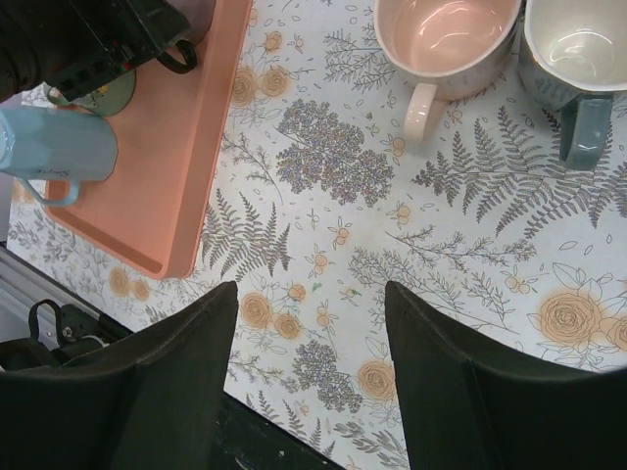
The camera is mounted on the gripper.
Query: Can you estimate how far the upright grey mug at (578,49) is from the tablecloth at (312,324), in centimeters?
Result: Taking depth into account, the tablecloth at (312,324) and the upright grey mug at (578,49) are 31.9 cm apart.
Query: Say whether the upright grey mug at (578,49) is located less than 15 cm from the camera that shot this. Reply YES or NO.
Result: NO
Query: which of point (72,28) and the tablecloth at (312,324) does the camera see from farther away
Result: Checking point (72,28) against the tablecloth at (312,324), the farther from the camera turns out to be the tablecloth at (312,324).
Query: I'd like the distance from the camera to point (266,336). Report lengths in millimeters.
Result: The range from the camera to point (266,336) is 419 mm.
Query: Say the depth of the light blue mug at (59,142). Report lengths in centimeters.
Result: The distance from the camera to the light blue mug at (59,142) is 40.1 cm.
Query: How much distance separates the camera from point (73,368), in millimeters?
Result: In this image, the depth of point (73,368) is roughly 70 mm.
